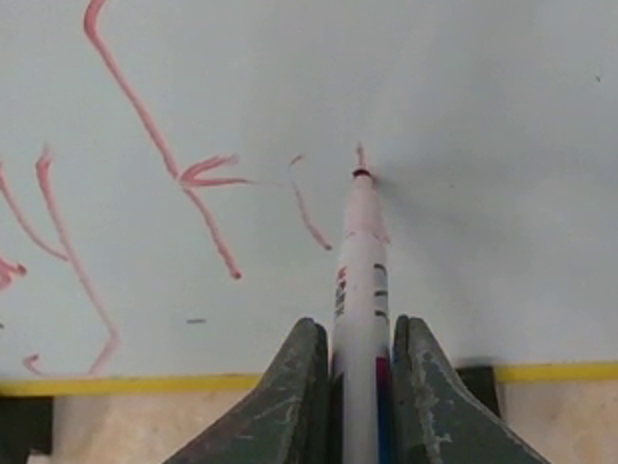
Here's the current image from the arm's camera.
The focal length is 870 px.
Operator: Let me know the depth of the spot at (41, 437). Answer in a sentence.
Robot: Measured from the camera, the spot at (41, 437) is 30.5 cm away.
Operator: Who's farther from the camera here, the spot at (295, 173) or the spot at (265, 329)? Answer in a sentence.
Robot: Given the spot at (295, 173) and the spot at (265, 329), the farther one from the lens is the spot at (265, 329).
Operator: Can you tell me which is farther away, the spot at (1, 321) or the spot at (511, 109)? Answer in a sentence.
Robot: Of the pair the spot at (1, 321) and the spot at (511, 109), the one farther out is the spot at (1, 321).
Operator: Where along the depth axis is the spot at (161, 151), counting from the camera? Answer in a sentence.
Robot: The depth of the spot at (161, 151) is 21.8 cm.
